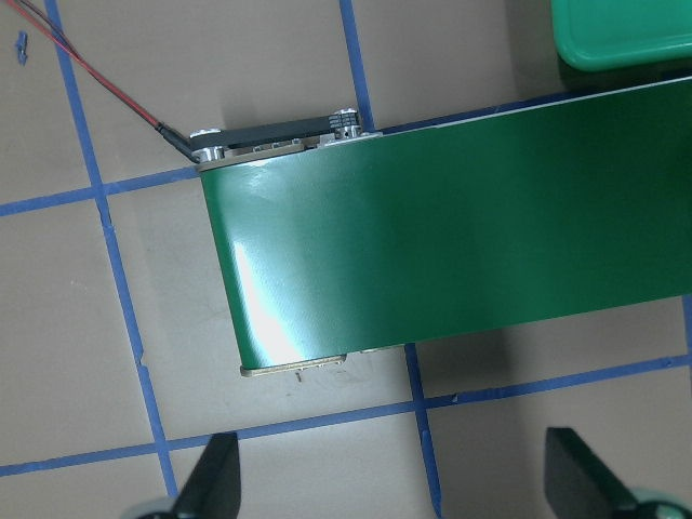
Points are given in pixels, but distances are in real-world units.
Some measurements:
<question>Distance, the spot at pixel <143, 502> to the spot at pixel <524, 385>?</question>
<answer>About 36.9 centimeters.</answer>
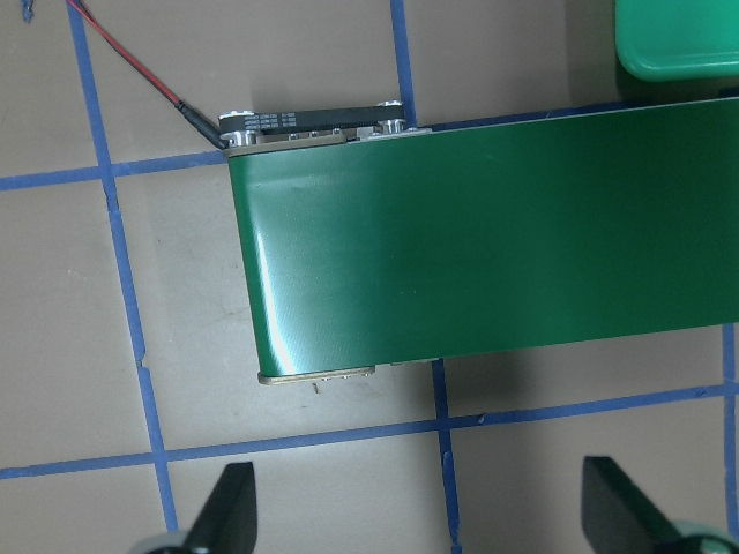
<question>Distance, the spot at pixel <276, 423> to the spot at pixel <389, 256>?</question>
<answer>About 18.7 centimeters.</answer>
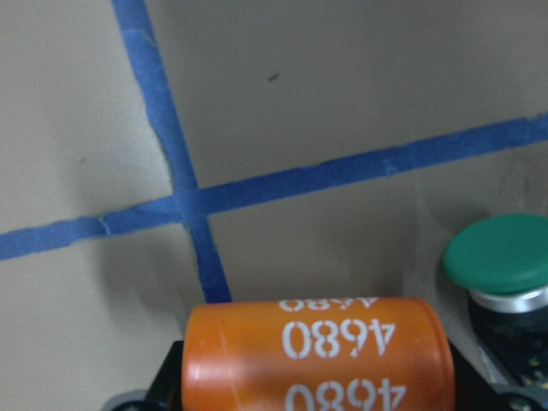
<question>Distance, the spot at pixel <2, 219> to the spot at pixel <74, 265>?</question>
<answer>About 2.9 centimeters.</answer>
